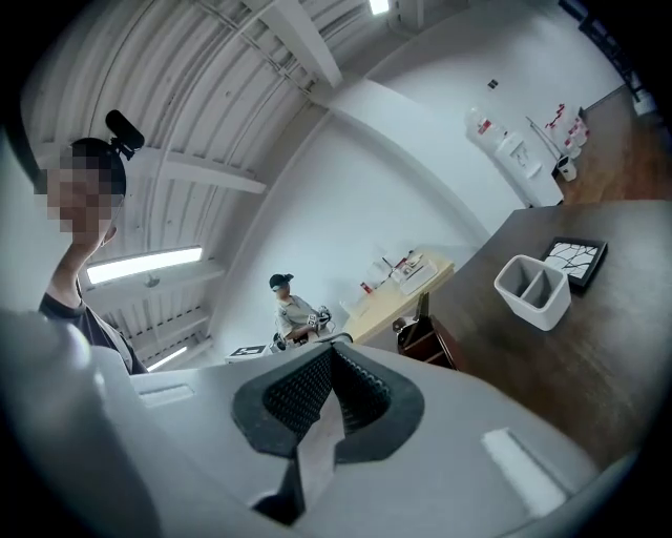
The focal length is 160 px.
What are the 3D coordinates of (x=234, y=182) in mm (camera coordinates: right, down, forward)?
(-1098, -932, 1472)

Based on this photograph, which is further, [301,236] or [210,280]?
[210,280]

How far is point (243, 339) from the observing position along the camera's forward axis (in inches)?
114.35

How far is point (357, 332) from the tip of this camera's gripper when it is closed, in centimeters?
98.9

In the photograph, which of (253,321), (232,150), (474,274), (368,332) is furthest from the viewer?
(253,321)

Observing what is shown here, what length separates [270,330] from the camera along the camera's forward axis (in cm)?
252.7

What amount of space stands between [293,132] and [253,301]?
258.5 cm

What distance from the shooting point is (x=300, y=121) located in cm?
156.4

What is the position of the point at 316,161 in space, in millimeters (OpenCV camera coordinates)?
(-210, -1265, 1702)

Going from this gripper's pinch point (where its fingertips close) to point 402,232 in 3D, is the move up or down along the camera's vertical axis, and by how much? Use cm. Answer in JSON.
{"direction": "up", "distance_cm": 41.2}

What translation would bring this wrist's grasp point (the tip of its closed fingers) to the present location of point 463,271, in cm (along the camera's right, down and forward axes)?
(51.6, -3.3, 41.9)

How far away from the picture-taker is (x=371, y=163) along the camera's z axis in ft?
5.016

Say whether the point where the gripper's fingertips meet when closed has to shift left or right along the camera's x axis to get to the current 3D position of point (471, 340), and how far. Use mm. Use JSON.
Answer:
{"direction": "right", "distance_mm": 325}

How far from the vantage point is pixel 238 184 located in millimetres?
1536

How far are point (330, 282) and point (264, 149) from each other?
1.940m

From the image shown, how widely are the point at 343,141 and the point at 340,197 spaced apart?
0.673 meters

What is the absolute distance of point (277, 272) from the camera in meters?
2.222

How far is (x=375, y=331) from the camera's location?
33.80 inches

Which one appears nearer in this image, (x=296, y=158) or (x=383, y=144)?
(x=383, y=144)

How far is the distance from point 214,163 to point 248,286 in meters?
1.876

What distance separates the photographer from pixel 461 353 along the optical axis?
0.892ft

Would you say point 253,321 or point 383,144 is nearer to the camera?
point 383,144

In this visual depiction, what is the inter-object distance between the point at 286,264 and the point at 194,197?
145.3 cm

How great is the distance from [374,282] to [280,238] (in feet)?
4.414

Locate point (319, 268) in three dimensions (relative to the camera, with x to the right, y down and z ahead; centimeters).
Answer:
(-18.1, 2.3, 198.9)

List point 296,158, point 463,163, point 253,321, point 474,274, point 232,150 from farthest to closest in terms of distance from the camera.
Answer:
point 253,321 > point 296,158 > point 232,150 > point 463,163 > point 474,274

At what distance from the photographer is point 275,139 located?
5.528ft
